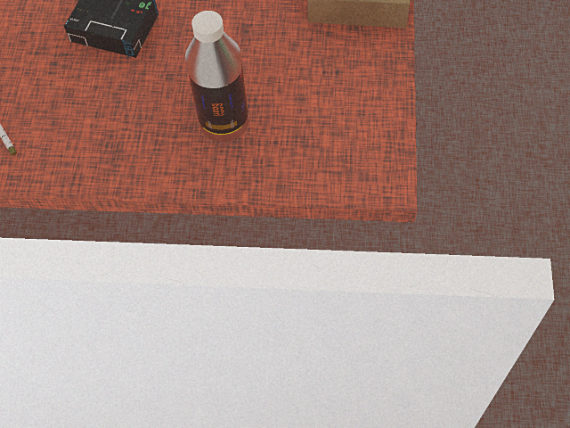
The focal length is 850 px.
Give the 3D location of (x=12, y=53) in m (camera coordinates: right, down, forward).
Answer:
(-0.330, -0.195, 1.045)

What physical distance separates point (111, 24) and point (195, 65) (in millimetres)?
208

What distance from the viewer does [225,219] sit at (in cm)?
199.0

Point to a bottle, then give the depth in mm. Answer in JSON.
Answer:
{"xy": [216, 79], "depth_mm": 873}

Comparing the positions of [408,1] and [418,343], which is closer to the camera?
[418,343]

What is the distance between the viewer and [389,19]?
103.1 centimetres

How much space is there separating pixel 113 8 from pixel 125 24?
3.0 cm

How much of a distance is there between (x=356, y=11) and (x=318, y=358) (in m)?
0.651

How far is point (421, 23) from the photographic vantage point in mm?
2250

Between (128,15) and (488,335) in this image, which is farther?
(128,15)

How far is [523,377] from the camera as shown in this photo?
5.857 feet

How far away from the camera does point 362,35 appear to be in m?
1.040

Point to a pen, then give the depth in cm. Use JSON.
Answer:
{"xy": [0, 129], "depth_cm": 98.2}

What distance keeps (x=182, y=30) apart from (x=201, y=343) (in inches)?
26.52

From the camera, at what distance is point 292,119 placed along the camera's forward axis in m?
0.985

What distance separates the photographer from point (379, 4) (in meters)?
1.011

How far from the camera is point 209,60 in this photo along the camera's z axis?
2.814 ft

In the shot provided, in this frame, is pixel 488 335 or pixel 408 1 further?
pixel 408 1

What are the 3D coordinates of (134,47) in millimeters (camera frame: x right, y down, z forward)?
(-179, -198, 1022)
